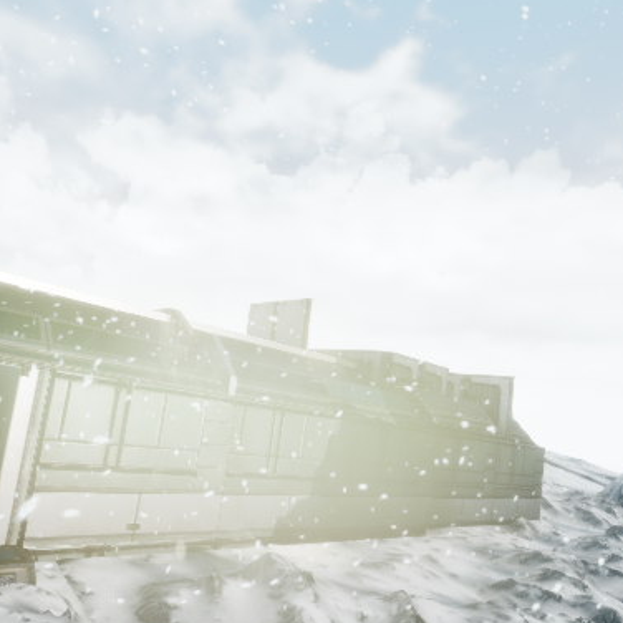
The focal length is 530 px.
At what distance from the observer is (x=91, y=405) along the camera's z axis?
820cm

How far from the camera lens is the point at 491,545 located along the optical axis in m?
14.7

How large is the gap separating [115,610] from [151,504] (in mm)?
2205

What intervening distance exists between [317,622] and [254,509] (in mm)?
3691

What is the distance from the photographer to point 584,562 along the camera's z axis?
14755mm

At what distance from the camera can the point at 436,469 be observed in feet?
50.0

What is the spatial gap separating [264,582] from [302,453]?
394cm

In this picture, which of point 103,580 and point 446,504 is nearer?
point 103,580

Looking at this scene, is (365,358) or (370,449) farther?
(365,358)

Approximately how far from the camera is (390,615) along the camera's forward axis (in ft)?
25.6

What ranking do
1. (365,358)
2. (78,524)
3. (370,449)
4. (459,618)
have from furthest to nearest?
(365,358), (370,449), (459,618), (78,524)

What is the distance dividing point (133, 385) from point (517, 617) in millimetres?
7356

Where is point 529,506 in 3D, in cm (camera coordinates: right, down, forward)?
(747, 691, 1922)

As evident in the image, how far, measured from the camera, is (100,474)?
27.0 feet

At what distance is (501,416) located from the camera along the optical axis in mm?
19227

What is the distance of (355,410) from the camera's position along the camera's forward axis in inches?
533

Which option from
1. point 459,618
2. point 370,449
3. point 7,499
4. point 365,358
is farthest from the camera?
point 365,358

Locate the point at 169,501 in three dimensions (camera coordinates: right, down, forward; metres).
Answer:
(-2.58, 3.45, 9.13)

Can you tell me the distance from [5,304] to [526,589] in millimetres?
11706

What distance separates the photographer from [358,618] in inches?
298

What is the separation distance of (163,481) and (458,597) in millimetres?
6066

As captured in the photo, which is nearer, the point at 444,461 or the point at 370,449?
the point at 370,449

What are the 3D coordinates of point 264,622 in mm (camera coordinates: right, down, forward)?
(-659, 4204, 6881)
